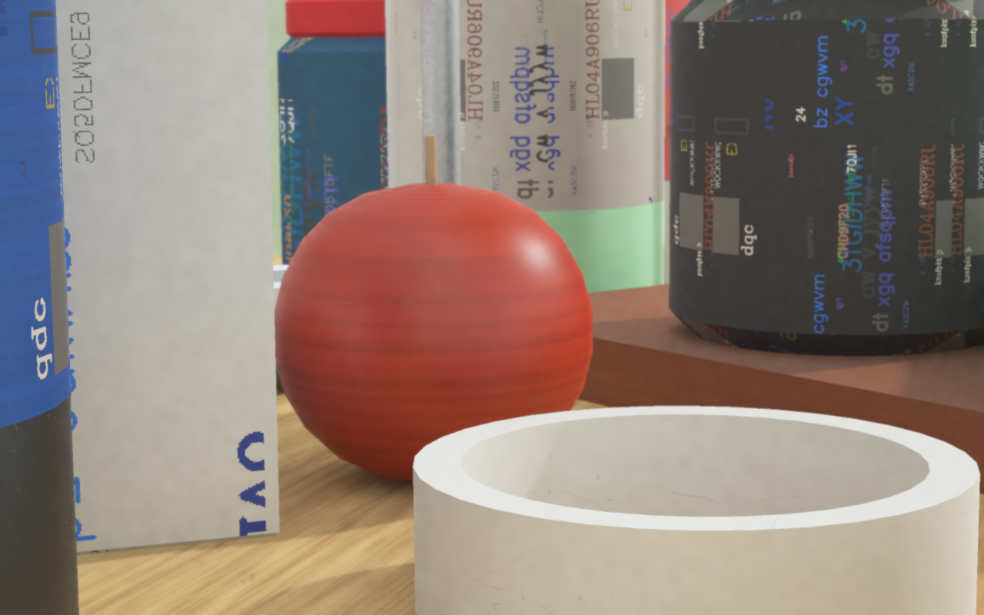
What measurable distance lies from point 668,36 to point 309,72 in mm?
130

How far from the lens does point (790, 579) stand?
276 mm

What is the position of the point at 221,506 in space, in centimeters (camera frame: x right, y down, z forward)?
(-5.0, 3.7, 36.2)

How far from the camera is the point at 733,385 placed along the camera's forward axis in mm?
452

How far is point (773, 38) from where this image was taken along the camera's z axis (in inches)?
17.73

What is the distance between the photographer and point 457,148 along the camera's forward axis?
53.5 centimetres

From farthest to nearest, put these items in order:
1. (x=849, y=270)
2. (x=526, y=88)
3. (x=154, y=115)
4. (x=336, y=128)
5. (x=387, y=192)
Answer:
(x=336, y=128), (x=526, y=88), (x=849, y=270), (x=387, y=192), (x=154, y=115)

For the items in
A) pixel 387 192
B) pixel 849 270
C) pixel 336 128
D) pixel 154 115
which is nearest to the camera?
pixel 154 115

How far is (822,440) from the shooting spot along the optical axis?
0.347m

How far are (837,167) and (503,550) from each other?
19.2cm

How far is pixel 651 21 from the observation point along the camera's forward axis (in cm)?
59.6

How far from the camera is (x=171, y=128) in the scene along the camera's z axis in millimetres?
350

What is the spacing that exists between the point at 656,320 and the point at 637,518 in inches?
9.50

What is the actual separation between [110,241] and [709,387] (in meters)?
0.165

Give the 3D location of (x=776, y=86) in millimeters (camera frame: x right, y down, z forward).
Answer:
(66, -51, 452)

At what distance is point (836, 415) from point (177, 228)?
15.6 centimetres

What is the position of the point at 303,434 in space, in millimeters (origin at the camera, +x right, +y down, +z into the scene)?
(-44, 30, 459)

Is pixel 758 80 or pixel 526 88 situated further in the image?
pixel 526 88

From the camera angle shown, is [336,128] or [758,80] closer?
[758,80]

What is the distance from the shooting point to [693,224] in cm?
47.5

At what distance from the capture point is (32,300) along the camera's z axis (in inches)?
10.86

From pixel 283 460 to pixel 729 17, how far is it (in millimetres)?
147

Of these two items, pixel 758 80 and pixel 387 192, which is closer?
pixel 387 192
